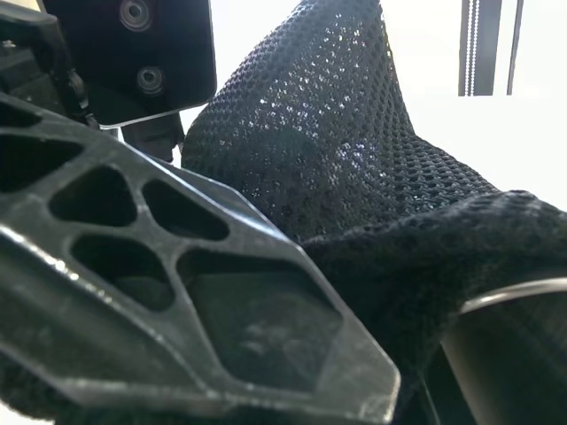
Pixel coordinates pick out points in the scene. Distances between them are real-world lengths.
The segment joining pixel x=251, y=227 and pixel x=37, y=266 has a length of 3.4cm.
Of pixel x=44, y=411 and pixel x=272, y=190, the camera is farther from pixel x=272, y=190.
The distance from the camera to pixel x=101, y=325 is 4.7cm.
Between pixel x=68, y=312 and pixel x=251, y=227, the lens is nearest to pixel x=68, y=312.
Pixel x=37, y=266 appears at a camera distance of 4.7cm.
